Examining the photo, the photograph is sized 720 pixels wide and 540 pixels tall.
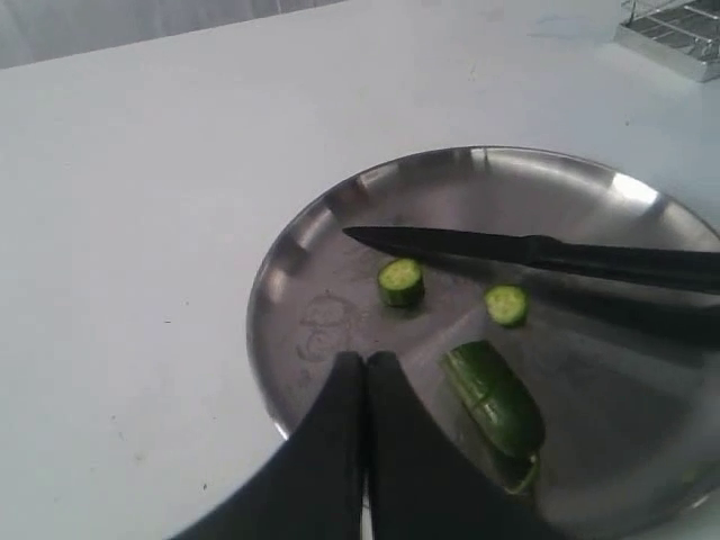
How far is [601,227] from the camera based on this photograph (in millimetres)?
323

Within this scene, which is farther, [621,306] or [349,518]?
[621,306]

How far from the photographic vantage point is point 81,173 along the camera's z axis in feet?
1.443

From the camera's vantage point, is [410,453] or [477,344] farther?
[477,344]

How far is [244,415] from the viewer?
0.833 feet

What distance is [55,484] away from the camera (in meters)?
0.238

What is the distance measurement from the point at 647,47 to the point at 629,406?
0.373 m

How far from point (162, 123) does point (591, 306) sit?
38.9cm

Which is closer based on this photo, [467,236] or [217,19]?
[467,236]

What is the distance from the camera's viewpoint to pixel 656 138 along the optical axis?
39.0 cm

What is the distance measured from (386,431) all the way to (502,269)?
0.776ft

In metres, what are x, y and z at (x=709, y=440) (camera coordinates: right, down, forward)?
(0.139, 0.077, 0.222)

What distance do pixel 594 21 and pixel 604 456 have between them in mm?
485

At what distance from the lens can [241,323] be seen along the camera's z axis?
11.74 inches

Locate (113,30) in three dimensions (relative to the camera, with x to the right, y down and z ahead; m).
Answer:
(-0.311, -0.273, 0.711)

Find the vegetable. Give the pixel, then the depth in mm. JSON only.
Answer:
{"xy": [495, 398], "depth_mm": 232}

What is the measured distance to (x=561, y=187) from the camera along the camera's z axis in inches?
14.01

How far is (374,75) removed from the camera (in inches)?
20.91
